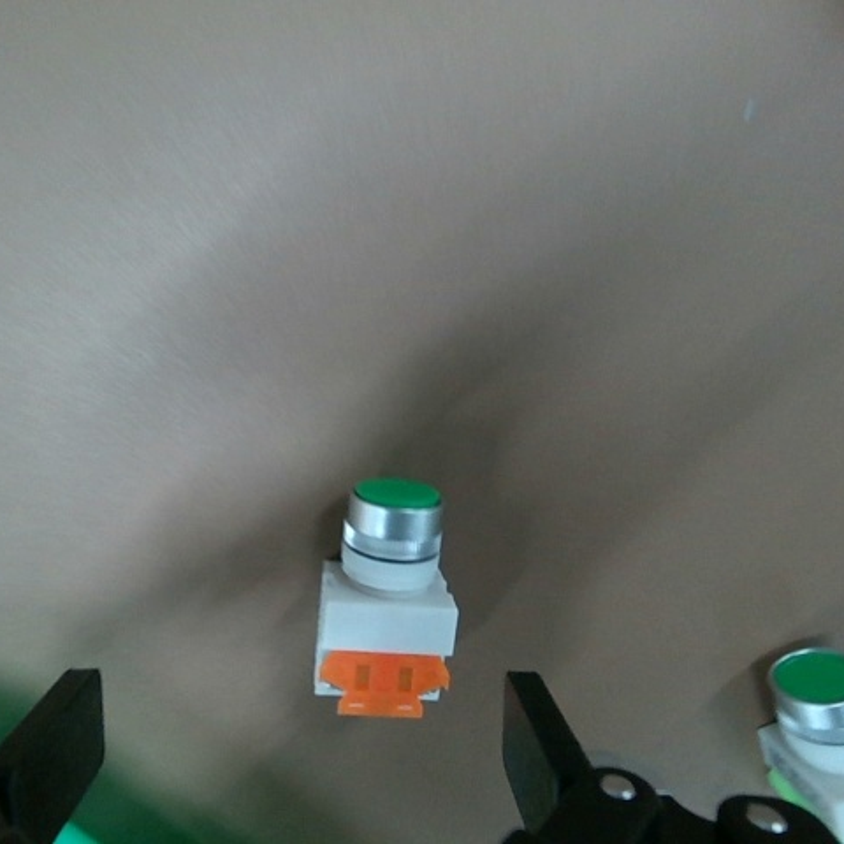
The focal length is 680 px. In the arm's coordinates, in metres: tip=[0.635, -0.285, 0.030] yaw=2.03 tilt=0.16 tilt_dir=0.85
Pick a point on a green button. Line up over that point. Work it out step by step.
Green button: at (400, 493)
Where the gripper would land: (305, 593)
Offset right in the image ~ 0.028 m
Offset up in the image ~ 0.035 m
Image right, in the arm's axes = (cos(yaw), sin(yaw)) = (cos(2.03), sin(2.03)) = (-0.443, 0.896)
Image up, in the arm's axes = (-sin(yaw), cos(yaw)) = (-0.896, -0.443)
Move = offset right * image right + offset up * image up = 0.028 * (-0.443, 0.896) + 0.035 * (-0.896, -0.443) = (-0.044, 0.010) m
Goal = tip + move = (0.635, -0.285) + (-0.044, 0.010) = (0.591, -0.275) m
Length of the move = sqrt((-0.044)**2 + 0.010**2) = 0.045 m
Lined up to begin with (within 0.02 m)? 0.045 >= 0.02, so no
